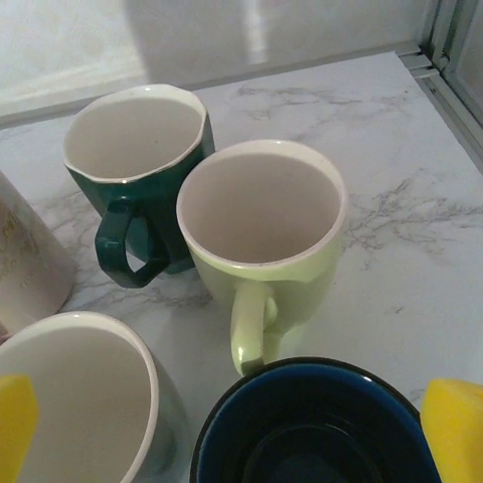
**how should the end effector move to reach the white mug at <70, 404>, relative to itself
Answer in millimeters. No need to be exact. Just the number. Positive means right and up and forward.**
[-80, -84, +77]

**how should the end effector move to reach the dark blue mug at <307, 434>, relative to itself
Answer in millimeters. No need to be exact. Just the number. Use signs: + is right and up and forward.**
[+42, -110, +82]

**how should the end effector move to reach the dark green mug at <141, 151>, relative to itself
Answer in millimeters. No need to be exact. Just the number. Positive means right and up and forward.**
[-57, +20, +186]

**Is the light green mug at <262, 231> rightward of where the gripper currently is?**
yes

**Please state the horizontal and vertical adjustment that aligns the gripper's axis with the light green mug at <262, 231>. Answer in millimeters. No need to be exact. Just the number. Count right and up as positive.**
[+20, -25]

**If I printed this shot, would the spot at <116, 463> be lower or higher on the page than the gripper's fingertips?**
lower

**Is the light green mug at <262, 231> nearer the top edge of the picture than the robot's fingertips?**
yes

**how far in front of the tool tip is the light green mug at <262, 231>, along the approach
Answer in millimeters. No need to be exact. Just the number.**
160

